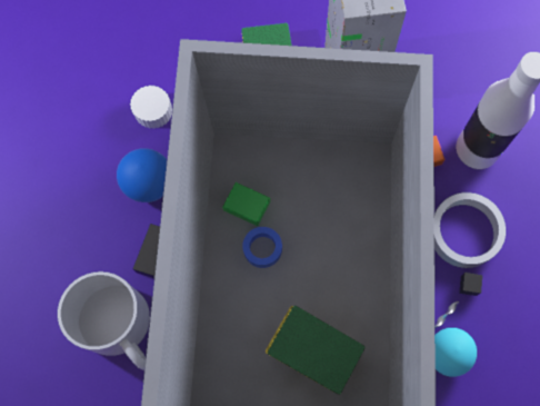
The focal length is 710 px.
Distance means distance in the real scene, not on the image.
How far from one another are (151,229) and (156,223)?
2.9 centimetres

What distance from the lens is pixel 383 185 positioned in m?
0.912

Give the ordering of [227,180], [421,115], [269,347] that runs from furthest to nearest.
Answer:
1. [227,180]
2. [269,347]
3. [421,115]

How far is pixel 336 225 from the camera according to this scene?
89.8cm

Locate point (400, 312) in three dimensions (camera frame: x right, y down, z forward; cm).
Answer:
(14.5, 12.1, 77.5)

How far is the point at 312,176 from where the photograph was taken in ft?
3.013

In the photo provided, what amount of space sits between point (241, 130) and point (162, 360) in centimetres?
36.4

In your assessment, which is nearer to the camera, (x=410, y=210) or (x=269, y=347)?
(x=410, y=210)

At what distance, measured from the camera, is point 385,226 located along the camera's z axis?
896 mm

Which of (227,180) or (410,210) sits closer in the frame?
(410,210)

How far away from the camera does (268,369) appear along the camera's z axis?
0.848 meters

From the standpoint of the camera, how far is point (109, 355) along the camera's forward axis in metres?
0.861

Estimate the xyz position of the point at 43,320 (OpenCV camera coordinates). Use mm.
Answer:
(-270, 141, 877)

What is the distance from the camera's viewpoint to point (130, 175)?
2.825ft

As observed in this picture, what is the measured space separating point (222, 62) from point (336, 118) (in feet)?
0.584

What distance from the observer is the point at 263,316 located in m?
0.867

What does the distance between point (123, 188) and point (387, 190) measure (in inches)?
12.96
